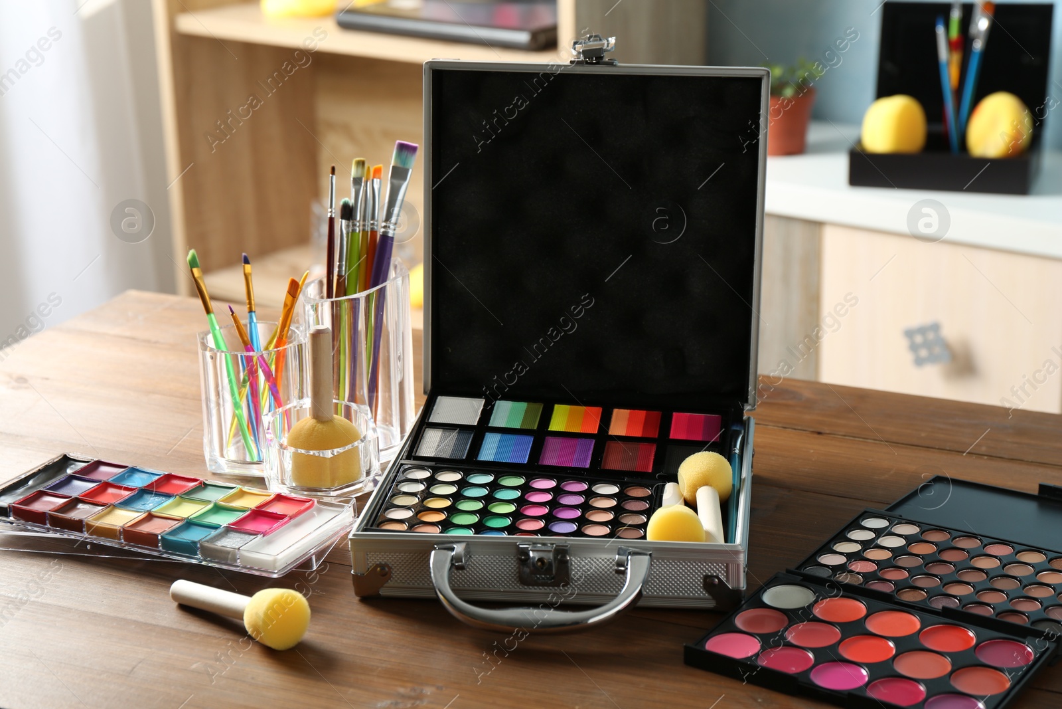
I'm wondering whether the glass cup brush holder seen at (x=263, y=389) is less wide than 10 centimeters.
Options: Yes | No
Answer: Yes
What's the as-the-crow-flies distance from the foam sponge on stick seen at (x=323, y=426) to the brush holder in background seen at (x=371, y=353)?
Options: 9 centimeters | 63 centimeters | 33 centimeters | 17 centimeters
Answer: 9 centimeters
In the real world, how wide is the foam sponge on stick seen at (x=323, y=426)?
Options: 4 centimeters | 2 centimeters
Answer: 4 centimeters
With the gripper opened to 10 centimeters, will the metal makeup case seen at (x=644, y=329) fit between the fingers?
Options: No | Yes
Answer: No
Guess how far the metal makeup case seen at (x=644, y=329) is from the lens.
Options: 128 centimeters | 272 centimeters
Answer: 128 centimeters
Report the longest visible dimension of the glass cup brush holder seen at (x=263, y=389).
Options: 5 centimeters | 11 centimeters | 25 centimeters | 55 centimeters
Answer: 11 centimeters
